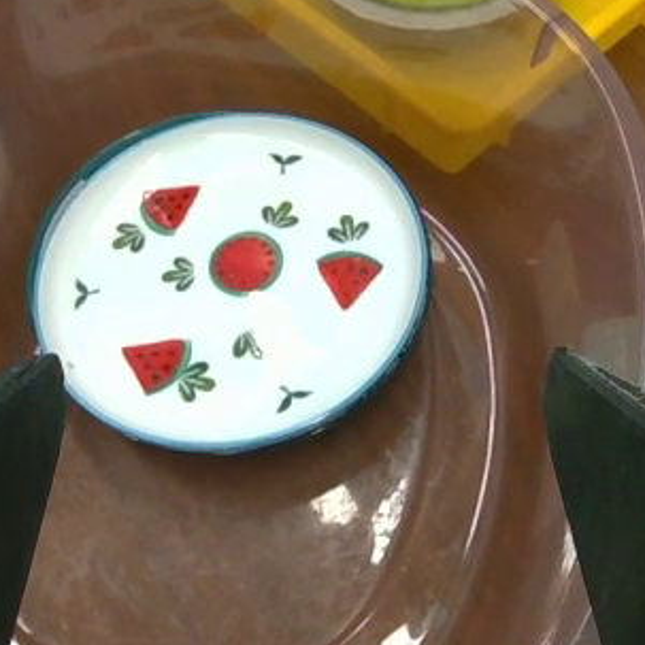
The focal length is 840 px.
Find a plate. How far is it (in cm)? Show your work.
Pixel: (233, 267)
Endpoints: (30, 282), (426, 282)
Size in pixels = 426 - 30 = 396 px
True size ≈ 20.9 cm
Depth = focal length * true size / size in pixels = 840 * 20.9 / 396 = 44.3 cm
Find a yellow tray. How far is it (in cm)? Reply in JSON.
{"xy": [450, 98], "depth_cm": 44.2}
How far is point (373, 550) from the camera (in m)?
0.403
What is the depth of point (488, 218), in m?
0.477
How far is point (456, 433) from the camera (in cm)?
43.0
